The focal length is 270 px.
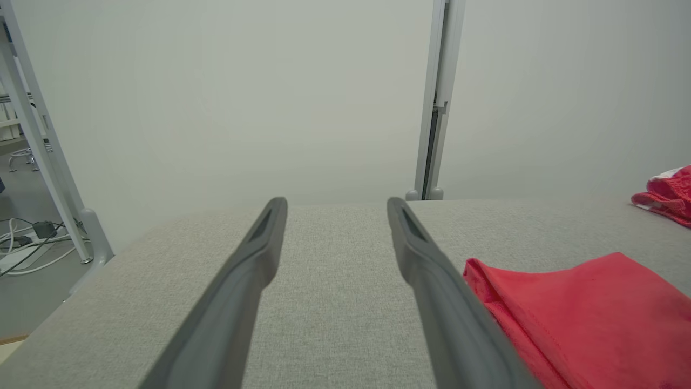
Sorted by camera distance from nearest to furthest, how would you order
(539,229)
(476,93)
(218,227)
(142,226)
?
(539,229) < (218,227) < (476,93) < (142,226)

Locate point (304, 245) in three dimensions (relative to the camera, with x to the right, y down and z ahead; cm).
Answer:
(-5.4, 8.2, 36.4)

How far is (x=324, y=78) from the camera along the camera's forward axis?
0.686 m

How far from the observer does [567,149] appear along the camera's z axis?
0.805m

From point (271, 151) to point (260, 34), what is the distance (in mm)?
297

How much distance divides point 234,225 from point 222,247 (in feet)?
0.228

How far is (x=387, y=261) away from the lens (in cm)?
32.3

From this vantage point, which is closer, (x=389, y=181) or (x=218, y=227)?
(x=218, y=227)

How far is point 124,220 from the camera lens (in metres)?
0.821

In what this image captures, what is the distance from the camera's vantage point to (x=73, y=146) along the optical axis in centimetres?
71.9

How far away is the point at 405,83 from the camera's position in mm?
701

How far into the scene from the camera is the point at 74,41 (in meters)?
0.615

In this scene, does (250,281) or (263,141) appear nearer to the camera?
(250,281)

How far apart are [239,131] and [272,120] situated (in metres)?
0.097

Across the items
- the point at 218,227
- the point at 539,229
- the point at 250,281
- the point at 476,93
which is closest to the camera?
the point at 250,281

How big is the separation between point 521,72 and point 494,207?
1.600 ft

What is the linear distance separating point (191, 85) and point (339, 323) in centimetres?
70.0

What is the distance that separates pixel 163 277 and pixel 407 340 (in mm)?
289

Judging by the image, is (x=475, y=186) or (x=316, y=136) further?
(x=475, y=186)

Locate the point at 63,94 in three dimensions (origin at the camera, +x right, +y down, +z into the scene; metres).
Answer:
(-0.742, -0.242, 0.663)

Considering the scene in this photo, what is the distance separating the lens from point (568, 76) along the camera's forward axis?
2.349 feet

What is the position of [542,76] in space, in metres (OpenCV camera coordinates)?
(0.559, -0.306, 0.713)

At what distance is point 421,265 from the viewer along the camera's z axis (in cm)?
7.5
